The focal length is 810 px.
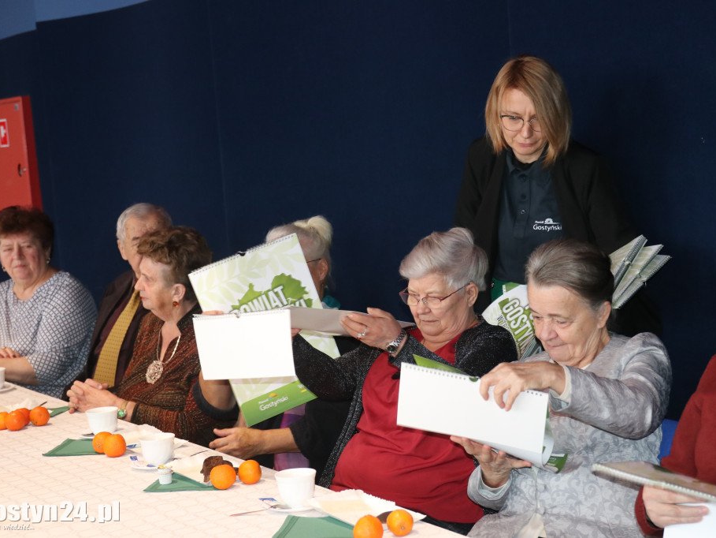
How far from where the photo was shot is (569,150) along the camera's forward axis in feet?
8.99

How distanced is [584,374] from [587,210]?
1018 millimetres

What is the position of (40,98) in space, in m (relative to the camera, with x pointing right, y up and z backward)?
(-2.55, 1.37, -6.53)

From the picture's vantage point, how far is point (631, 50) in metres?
2.88

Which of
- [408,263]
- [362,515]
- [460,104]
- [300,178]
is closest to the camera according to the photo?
[362,515]

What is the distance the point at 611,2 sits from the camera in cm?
291

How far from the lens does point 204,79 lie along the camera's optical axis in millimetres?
5045

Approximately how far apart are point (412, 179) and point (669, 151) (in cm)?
136

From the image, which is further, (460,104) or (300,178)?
(300,178)

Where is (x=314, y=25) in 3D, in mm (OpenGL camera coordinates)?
(-228, 1282, -4267)

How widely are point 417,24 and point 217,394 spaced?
1.98m

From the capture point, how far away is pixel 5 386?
3.22 meters

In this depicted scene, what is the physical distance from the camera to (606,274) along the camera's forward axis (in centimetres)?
217

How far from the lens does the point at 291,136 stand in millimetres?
4492

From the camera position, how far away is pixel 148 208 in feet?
13.3

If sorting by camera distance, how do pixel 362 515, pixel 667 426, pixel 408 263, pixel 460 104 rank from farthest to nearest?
pixel 460 104 > pixel 408 263 > pixel 667 426 > pixel 362 515

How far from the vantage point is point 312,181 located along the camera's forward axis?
4411 mm

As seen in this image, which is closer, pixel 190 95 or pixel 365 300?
pixel 365 300

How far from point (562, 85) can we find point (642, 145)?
0.44 metres

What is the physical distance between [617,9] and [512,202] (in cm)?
79

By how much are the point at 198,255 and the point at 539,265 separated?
1.54m

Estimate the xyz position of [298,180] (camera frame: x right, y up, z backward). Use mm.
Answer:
(-332, 492, -4491)

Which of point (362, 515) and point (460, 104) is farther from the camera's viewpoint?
point (460, 104)
